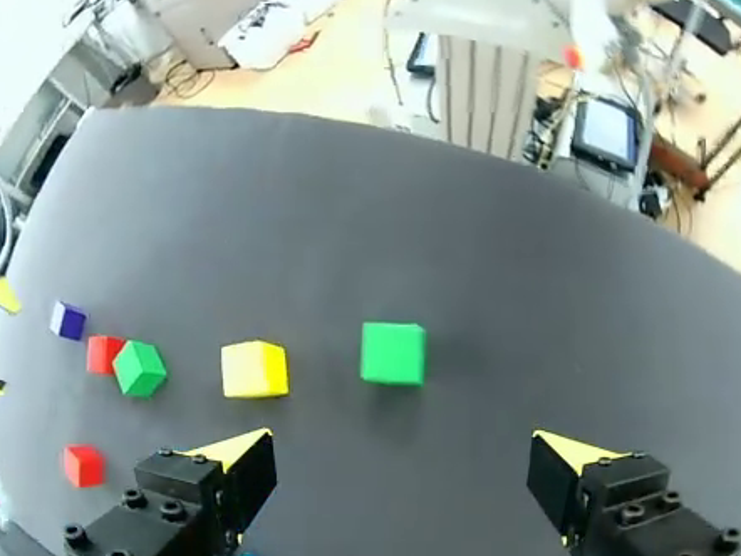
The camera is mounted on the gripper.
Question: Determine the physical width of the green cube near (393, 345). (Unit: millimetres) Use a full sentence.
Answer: The real-world width of the green cube near (393, 345) is close to 32 millimetres.

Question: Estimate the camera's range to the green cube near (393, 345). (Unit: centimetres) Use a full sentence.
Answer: The green cube near (393, 345) has a depth from the camera of 18.4 centimetres.

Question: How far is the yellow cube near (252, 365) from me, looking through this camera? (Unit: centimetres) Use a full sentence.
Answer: In camera coordinates, the yellow cube near (252, 365) has a depth of 19.0 centimetres.

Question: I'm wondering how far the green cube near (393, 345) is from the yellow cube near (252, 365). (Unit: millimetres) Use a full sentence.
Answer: Taking depth into account, the yellow cube near (252, 365) and the green cube near (393, 345) are 83 millimetres apart.

